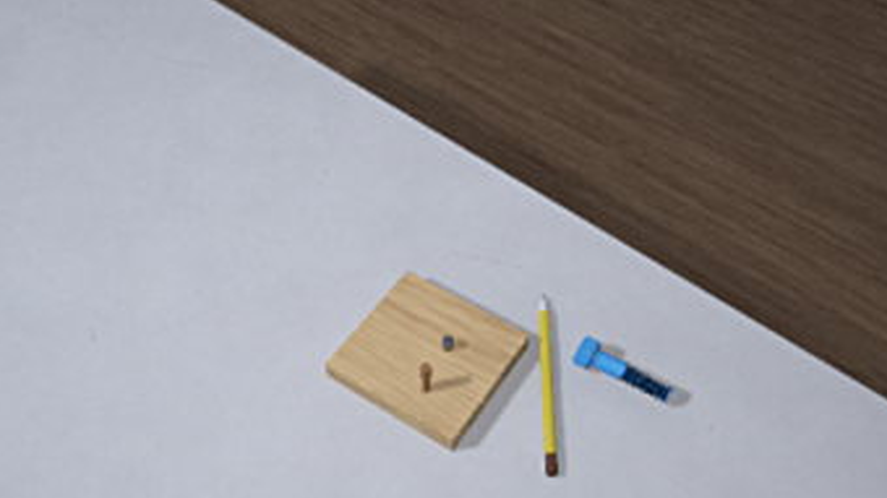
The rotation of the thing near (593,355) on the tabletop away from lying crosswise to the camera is 33 degrees.
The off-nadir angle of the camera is 41 degrees.
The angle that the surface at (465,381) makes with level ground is 0 degrees.
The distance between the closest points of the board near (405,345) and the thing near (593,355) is 3 centimeters.
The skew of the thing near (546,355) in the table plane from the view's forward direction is 0 degrees.
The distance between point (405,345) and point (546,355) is 9 centimeters.
